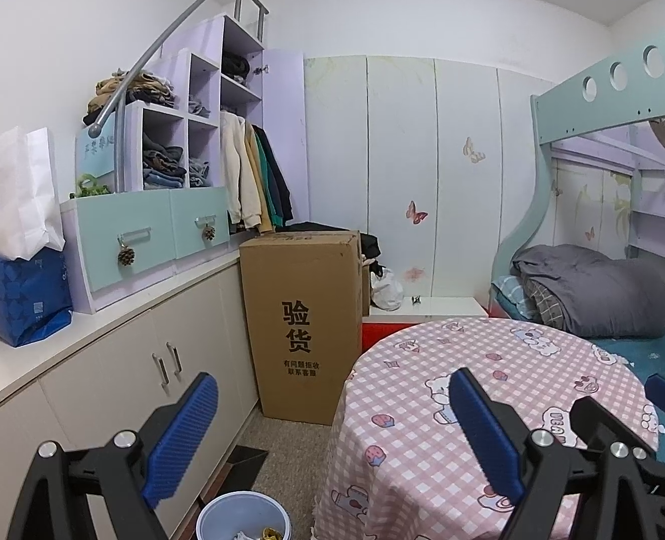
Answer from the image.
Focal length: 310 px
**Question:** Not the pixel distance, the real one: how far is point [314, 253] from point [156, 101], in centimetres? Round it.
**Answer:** 80 centimetres

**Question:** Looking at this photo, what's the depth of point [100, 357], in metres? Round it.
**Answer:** 0.51 metres

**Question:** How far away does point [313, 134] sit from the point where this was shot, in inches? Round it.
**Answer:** 66 inches

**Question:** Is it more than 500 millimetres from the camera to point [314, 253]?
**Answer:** Yes

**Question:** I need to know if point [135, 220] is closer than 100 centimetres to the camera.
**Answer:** Yes

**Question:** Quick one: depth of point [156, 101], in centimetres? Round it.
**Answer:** 81 centimetres

